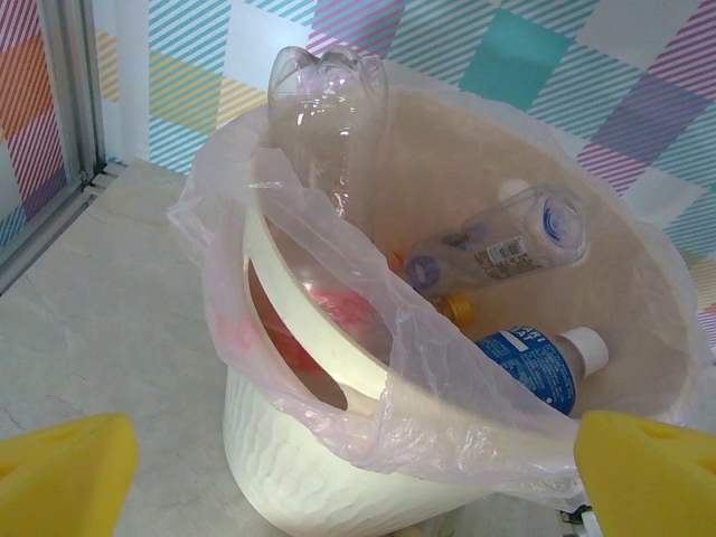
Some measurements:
which is nearer, the spot at pixel [547, 28] or the spot at pixel [555, 430] -> The spot at pixel [555, 430]
which is nearer, the spot at pixel [527, 191] or the spot at pixel [508, 289] -> The spot at pixel [527, 191]
which is nearer, the spot at pixel [99, 454] or the spot at pixel [578, 188] -> The spot at pixel [99, 454]
Is it more than 6 in from the camera to the spot at pixel [113, 489]? Return a boolean. -> False
Estimate the real-world distance between the spot at pixel [547, 28] and the spot at pixel [555, 430]. Answer in inches. Round it. -> Approx. 17 in
